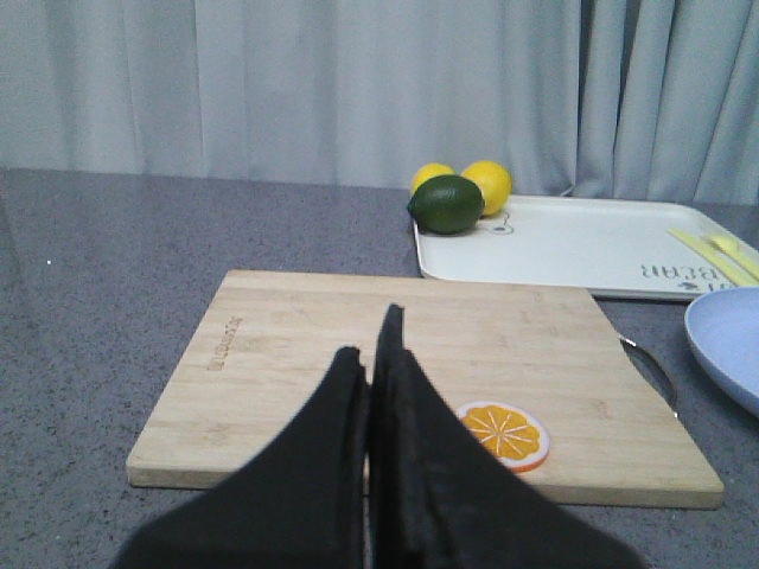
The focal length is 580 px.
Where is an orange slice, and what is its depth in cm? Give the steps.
Position in the image: (515, 438)
Endpoints: (478, 401), (540, 463)
Apparent size = √((540 - 478)² + (463 - 401)²) = 88 px
Real size ≈ 5.6 cm
Depth = focal length · real size / apparent size = 580 · 5.6 / 88 = 36.9 cm
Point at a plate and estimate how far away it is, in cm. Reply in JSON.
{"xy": [724, 317], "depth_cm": 50.7}
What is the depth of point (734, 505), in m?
0.332
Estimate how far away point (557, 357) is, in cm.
43.3
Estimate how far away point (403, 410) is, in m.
0.092
